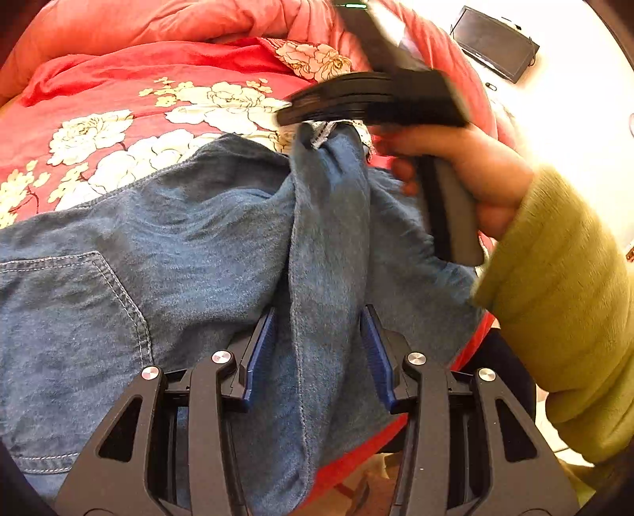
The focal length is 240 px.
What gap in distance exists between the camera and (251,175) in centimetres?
16.8

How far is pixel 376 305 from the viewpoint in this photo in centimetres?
14.0

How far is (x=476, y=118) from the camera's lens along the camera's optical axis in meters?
0.417

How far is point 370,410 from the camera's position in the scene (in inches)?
4.40

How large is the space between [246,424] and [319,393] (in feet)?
0.119

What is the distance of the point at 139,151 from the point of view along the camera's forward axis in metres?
0.162

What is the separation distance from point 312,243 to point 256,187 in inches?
2.66

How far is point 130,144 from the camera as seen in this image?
164 mm

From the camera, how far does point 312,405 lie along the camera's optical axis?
9.2 cm

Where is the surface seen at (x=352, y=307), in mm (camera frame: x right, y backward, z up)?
(19, -127, -29)

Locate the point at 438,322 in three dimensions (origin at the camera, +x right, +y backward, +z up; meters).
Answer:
(0.093, -0.165, -0.052)

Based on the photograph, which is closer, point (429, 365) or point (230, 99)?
point (429, 365)

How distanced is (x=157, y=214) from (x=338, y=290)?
4.44 inches

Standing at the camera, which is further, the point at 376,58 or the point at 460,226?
the point at 460,226

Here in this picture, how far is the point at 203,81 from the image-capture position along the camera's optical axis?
0.279 m

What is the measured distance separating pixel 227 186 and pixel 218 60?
37.8 cm

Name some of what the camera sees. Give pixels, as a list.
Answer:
- stitched back pocket [59,301]
- olive-green sleeve [562,301]
- red bedspread [118,91]

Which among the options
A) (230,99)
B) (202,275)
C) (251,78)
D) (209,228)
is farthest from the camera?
(251,78)
